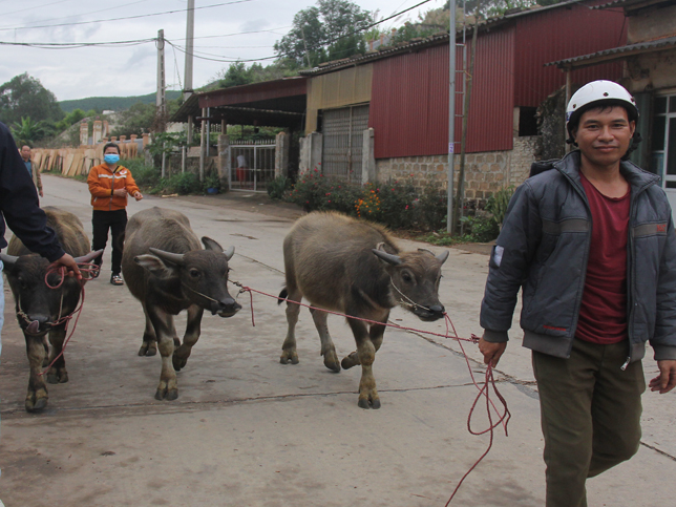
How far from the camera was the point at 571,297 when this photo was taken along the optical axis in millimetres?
2720

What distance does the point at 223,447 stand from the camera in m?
3.91

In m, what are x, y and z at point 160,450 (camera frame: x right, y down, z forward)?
(-1.01, 1.12, 3.84)

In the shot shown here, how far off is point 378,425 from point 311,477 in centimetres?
87

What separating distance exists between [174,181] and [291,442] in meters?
24.8

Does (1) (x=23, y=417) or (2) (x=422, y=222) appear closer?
(1) (x=23, y=417)

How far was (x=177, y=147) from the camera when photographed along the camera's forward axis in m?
29.7

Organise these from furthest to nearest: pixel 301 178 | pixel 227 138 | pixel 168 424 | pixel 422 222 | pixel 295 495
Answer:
1. pixel 227 138
2. pixel 301 178
3. pixel 422 222
4. pixel 168 424
5. pixel 295 495

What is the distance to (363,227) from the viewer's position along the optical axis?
223 inches

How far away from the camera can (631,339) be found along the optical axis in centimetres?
272

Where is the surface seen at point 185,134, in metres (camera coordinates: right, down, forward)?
(-6.79, -5.27, 29.94)

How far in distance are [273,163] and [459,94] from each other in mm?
11179

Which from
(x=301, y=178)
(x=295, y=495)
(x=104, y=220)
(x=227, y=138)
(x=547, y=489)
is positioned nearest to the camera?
(x=547, y=489)

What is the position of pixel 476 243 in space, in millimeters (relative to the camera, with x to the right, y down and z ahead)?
(2842, -221, 14264)

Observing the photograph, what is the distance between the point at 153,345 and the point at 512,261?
384cm

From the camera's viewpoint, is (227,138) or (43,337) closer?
(43,337)

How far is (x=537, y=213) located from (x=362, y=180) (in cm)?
1676

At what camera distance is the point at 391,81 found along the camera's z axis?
18190 mm

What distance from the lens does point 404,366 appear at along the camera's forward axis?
5654 mm

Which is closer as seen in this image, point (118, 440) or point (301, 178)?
point (118, 440)

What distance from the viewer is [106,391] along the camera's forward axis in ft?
15.9

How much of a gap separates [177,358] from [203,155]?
23143 mm

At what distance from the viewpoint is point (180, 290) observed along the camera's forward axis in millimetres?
5012
